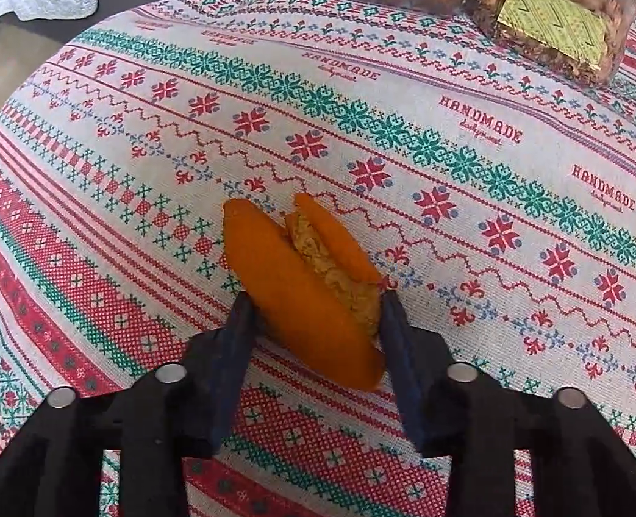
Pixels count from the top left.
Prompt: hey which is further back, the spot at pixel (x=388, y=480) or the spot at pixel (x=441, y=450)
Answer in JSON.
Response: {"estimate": "spot at pixel (x=388, y=480)"}

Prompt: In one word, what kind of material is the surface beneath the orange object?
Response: Fabric

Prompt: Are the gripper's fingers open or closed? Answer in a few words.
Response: Open, around the orange object

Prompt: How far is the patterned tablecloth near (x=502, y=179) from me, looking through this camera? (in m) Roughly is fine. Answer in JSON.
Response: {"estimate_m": 0.14}

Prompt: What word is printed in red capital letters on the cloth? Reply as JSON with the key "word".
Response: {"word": "HANDMADE"}

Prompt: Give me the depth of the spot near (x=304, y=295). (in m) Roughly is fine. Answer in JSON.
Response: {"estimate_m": 0.11}

